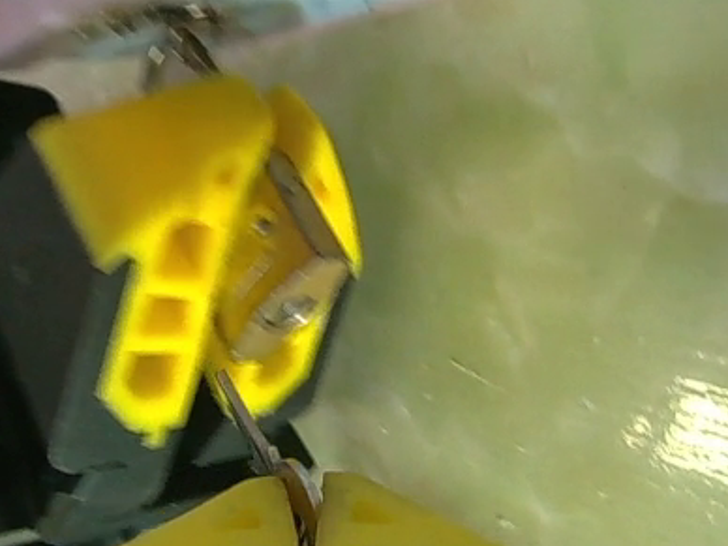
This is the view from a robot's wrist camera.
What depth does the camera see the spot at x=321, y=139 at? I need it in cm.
13.4

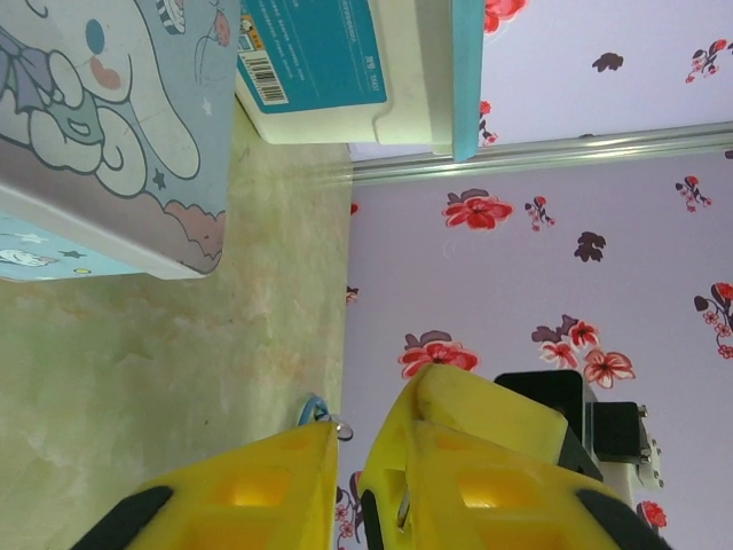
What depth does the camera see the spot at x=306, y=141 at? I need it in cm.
38.4

